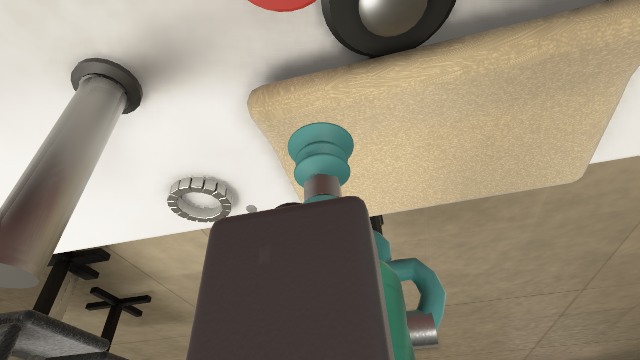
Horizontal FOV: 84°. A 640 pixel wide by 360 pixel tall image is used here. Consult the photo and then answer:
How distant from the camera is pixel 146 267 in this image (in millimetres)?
2269

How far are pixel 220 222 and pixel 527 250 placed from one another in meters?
2.611

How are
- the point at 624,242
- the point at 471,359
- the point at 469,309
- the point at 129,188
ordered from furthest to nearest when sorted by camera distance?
the point at 471,359 > the point at 469,309 > the point at 624,242 > the point at 129,188

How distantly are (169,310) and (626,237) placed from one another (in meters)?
3.221

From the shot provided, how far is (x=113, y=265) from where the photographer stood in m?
2.233

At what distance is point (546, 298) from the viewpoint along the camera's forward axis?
9.631ft

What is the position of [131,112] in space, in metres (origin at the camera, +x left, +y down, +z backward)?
(0.181, -0.065, -0.342)

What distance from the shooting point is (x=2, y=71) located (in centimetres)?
30.4

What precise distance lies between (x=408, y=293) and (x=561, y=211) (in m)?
1.247

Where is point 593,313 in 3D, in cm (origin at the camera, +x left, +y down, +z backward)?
(-250.5, 122.3, -327.2)

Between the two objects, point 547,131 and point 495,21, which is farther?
point 547,131

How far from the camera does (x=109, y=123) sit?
0.286 meters

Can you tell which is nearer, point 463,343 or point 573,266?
point 573,266

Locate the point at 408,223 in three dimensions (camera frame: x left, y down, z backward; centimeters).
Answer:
(-48.9, 24.0, -197.3)

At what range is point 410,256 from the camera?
227.8 centimetres

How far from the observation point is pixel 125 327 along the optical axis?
123.10 inches

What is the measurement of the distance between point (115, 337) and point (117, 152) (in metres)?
3.713

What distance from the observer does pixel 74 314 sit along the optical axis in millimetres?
2848

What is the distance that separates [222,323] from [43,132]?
15.93 inches

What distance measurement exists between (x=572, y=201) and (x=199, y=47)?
6.973 ft

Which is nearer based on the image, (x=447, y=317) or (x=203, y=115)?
(x=203, y=115)

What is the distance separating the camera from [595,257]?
7.810 feet

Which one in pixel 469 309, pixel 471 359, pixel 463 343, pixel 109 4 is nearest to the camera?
pixel 109 4
